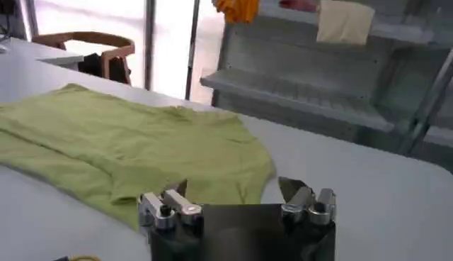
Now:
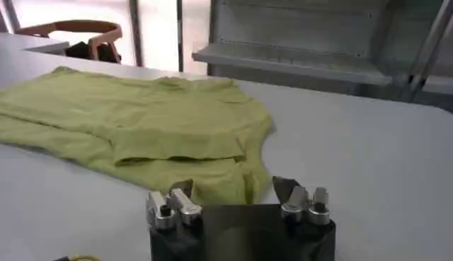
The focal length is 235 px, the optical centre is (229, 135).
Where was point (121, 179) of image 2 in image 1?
[116, 220]
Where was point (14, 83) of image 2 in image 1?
[24, 97]
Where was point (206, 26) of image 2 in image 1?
[217, 52]
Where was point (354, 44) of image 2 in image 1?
[358, 86]
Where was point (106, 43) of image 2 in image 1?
[118, 57]
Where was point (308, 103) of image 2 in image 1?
[311, 149]
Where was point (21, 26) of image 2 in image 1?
[40, 32]
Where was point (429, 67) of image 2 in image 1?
[431, 118]
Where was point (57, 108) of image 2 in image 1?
[62, 129]
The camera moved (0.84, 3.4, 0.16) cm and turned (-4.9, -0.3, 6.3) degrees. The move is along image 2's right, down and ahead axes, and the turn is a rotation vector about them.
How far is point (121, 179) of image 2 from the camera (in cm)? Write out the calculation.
Same point in image 1: (116, 220)
Lens distortion: small
With the camera's turn undone = (116, 220) rotated by (4.9, 0.3, -6.3) degrees = (129, 209)
Disparity in y = 209 − 179 = 30 px
Pixels from centre = 209 − 135 = 74 px
Depth = (focal length × move down − pixels from centre × move ahead) / disparity = (235 × 3.4 − 74 × 0.16) / 30 = (799 − 11.84) / 30 = 787.16 / 30 = 26.2 cm
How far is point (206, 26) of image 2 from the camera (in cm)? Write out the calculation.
Same point in image 1: (217, 52)
Lens distortion: small
With the camera's turn undone = (217, 52) rotated by (4.9, 0.3, -6.3) degrees = (207, 31)
Disparity in y = 31 − 26 = 5 px, too small to triangulate
Depth ≈ 150.3 cm
